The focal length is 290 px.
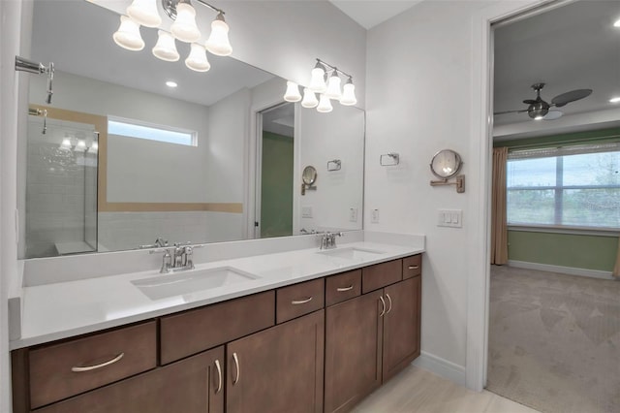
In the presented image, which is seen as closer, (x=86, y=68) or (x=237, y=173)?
(x=86, y=68)

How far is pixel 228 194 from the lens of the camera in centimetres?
169

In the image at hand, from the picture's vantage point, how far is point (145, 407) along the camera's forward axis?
2.87ft

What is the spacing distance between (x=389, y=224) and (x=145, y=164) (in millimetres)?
1745

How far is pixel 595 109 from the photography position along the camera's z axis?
425 centimetres

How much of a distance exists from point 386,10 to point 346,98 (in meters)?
0.78

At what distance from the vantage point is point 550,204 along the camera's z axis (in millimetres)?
5070

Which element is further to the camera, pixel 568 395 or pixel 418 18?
pixel 418 18

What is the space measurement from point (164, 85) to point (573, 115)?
18.7 ft

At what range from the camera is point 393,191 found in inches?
90.9

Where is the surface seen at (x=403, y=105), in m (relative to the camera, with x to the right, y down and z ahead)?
(0.73, -0.79, 2.26)

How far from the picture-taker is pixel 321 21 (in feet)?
7.03

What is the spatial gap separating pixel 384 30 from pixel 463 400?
2721 mm

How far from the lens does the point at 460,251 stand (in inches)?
76.6

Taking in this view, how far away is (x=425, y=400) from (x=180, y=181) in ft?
6.25

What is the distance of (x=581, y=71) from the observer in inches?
125

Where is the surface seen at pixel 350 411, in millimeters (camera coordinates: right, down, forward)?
(226, 1152, 1635)

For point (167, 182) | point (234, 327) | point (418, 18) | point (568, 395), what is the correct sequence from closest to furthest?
point (234, 327)
point (167, 182)
point (568, 395)
point (418, 18)

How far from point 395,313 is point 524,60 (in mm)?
2932

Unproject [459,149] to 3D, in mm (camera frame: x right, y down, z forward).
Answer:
(1004, -380, 1951)

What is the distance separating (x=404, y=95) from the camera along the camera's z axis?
2.26 m

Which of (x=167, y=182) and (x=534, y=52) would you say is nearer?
(x=167, y=182)

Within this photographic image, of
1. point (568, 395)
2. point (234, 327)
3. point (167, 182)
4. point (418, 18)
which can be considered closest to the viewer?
point (234, 327)
